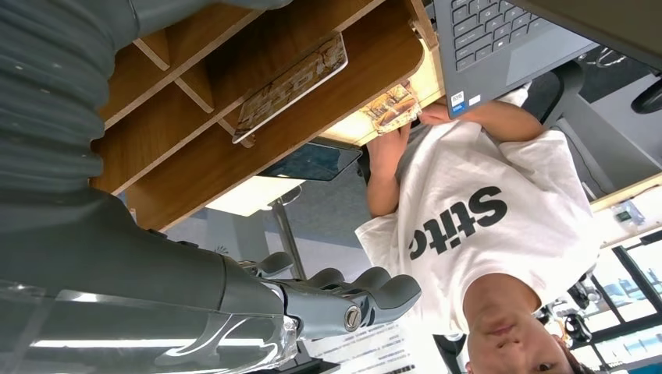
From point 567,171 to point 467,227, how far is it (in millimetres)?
229

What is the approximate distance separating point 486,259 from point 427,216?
155 millimetres

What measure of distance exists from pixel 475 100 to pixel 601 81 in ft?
7.746

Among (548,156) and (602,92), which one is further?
(602,92)

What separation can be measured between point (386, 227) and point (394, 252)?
7.2 centimetres

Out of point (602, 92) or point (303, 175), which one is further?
point (602, 92)

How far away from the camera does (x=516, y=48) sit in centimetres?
37.3

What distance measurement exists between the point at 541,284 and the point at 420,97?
494 mm

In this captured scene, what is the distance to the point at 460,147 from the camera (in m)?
0.774

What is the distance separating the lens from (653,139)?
6.516 ft

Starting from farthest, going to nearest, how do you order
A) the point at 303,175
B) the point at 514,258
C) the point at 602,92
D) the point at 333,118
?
the point at 602,92 → the point at 514,258 → the point at 303,175 → the point at 333,118

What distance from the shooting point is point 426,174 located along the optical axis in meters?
0.808

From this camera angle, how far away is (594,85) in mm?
2158

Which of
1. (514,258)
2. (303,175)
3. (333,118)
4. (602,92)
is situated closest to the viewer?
(333,118)

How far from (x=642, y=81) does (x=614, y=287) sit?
4042 mm

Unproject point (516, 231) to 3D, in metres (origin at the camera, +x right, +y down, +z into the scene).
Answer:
(0.384, 0.082, 0.687)

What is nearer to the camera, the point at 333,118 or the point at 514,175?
the point at 333,118

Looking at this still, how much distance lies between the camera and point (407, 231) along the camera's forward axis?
0.810 m

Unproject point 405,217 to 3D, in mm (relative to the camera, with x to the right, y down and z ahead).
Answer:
(183, 65, 816)

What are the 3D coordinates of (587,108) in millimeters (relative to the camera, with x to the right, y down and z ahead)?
(1704, -547, 2201)

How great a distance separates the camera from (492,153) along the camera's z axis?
2.512 ft

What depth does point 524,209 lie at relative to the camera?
693 millimetres

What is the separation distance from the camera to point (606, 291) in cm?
489.2
